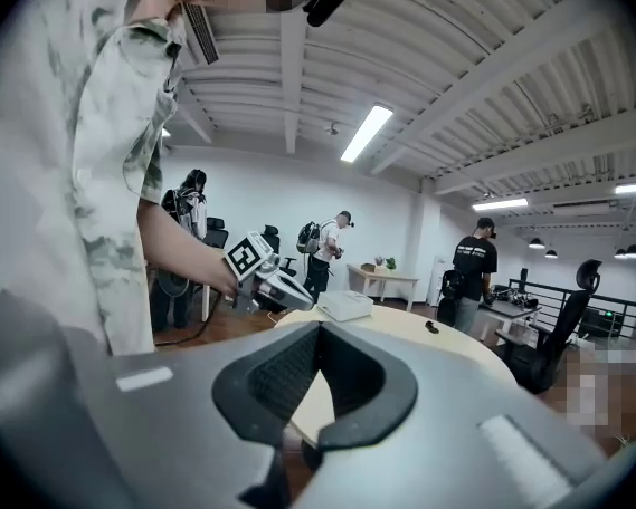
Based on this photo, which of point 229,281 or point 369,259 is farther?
point 369,259

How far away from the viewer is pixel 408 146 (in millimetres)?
1893

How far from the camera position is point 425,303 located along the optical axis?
11.597ft

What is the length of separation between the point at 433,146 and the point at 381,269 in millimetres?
2283

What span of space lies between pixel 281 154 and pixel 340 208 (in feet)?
5.117

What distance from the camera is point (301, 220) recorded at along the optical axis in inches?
123.77

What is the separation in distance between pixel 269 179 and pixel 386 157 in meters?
2.160

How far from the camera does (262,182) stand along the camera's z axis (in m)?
2.943

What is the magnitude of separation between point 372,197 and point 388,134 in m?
1.301

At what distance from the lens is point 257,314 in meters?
2.178

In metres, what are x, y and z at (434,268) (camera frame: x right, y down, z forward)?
(2.723, 0.365, 3.491)

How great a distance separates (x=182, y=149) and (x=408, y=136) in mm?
4272

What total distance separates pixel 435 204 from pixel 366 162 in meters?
1.873

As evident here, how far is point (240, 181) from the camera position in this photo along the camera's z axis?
2.883m

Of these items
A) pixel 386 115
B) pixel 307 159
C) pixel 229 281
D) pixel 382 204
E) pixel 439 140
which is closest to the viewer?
pixel 229 281

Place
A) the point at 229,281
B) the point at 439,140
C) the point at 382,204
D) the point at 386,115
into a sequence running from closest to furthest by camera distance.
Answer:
1. the point at 229,281
2. the point at 386,115
3. the point at 439,140
4. the point at 382,204

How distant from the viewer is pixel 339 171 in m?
3.109

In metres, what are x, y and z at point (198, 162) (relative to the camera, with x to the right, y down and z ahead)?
(-2.444, -1.824, 2.707)

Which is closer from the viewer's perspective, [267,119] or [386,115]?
[386,115]

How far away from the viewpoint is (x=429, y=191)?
10.585 feet

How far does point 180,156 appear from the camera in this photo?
8.640 feet

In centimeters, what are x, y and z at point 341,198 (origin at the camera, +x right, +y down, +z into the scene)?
(46.5, -111.6, 319.1)

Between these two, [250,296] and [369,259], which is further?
[369,259]
